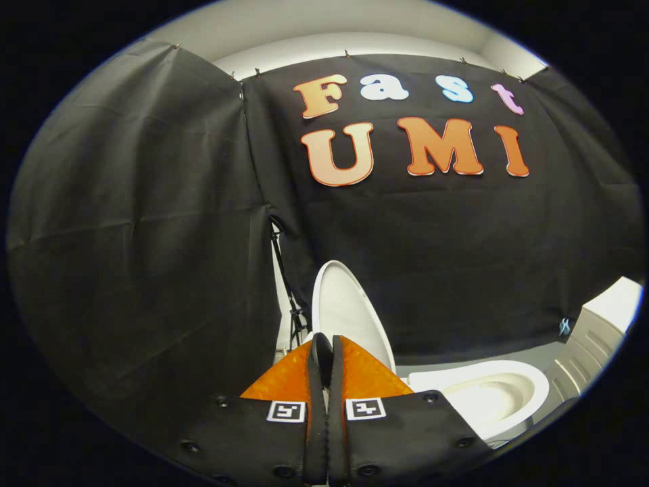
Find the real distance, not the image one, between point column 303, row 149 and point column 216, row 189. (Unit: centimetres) 51.6 cm
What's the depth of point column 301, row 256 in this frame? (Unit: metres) 1.291 m
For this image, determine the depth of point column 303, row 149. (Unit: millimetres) 1085 mm
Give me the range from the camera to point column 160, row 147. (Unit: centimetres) 55.6 cm
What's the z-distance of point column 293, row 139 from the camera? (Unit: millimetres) 1080 mm
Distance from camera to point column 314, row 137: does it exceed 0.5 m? Yes
